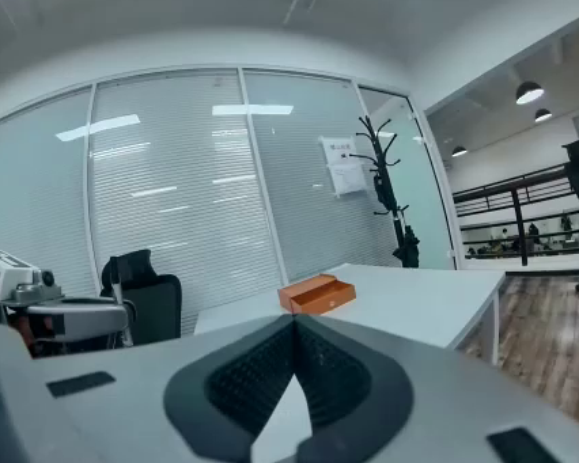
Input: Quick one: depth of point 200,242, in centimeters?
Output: I'd say 113.8 centimeters.
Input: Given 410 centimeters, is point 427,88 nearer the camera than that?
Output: Yes.
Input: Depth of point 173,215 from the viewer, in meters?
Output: Estimated at 1.094 meters.
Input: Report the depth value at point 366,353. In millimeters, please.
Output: About 67 millimeters from the camera.
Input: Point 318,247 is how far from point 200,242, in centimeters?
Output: I'd say 76.5 centimeters.
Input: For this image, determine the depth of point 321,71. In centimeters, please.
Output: Approximately 152.9 centimeters.
